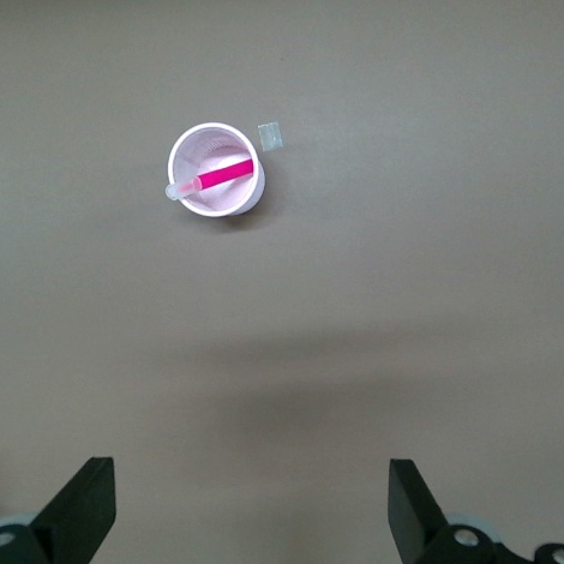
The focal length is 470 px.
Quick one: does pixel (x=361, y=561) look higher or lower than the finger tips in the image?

Lower.

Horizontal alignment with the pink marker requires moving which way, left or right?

Left.

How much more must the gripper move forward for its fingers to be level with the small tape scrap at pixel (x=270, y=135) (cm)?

39.2 centimetres.

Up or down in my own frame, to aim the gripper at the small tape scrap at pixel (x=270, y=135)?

Up.

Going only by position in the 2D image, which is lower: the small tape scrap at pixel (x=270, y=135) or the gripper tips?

The gripper tips.

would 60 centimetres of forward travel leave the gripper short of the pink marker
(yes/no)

No.

